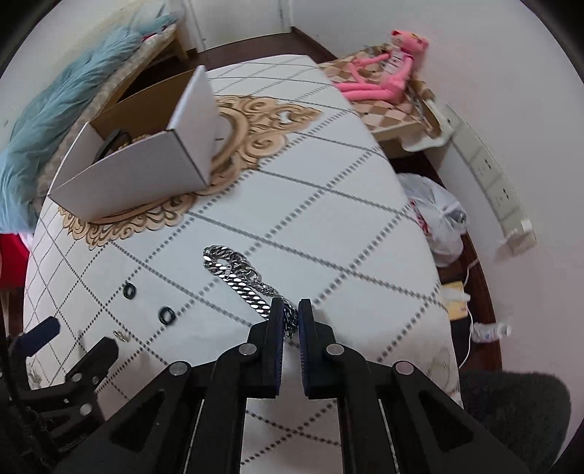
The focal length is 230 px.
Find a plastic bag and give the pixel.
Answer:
(438, 214)

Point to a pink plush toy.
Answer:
[383,69]

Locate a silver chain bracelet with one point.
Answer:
[237,273]

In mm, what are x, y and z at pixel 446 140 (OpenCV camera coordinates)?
(461, -317, 487)

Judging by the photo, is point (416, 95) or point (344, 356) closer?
point (344, 356)

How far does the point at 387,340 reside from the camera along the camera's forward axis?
130 millimetres

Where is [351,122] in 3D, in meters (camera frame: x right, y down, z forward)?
(0.065, -0.133, 0.205)

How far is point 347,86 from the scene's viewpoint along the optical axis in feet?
1.849

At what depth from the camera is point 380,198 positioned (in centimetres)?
16.9

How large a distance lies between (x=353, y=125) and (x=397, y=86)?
0.444 metres

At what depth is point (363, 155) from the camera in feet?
0.612

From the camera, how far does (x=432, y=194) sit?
0.494 metres

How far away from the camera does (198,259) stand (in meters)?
0.162

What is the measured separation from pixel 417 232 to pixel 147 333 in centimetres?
22.6

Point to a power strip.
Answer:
(488, 178)

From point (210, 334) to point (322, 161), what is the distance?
16.6 centimetres

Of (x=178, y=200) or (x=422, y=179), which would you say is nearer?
(x=178, y=200)

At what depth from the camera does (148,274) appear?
16.0 cm

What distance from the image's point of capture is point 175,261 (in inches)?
6.40

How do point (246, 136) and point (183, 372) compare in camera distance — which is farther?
point (246, 136)

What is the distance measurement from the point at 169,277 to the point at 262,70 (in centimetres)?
33.0
